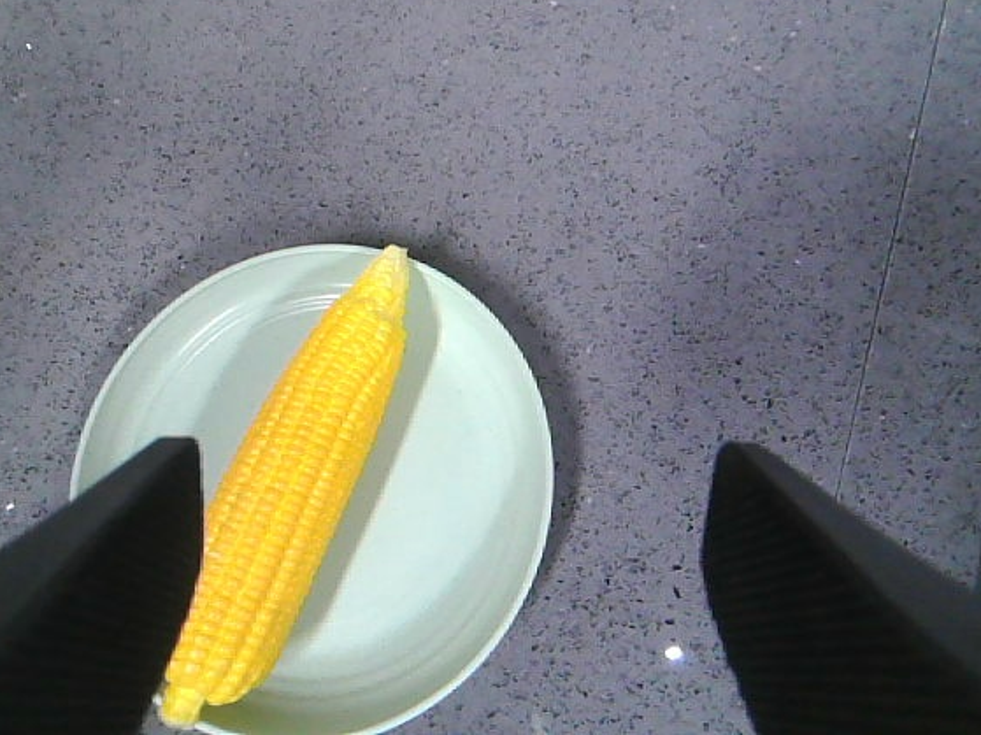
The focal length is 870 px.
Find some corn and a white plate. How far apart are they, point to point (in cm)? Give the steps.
Corn: pixel (276, 507), depth ≈ 31.8 cm
White plate: pixel (423, 578), depth ≈ 34.4 cm
Gap across the image ≈ 6.3 cm
Depth gap = 34.4 − 31.8 = 2.6 cm
Distance = √(gap across the image² + depth gap²) = √(6.3² + 2.6²) = 6.8 cm
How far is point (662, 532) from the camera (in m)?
0.347
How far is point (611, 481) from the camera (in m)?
0.357
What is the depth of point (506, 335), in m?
0.359
